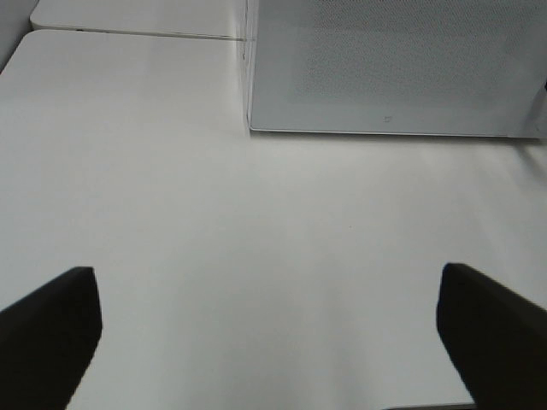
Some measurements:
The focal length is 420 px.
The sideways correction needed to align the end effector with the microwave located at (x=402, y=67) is 0.146 m to the right.
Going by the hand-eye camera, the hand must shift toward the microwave up.
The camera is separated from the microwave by 0.458 m.
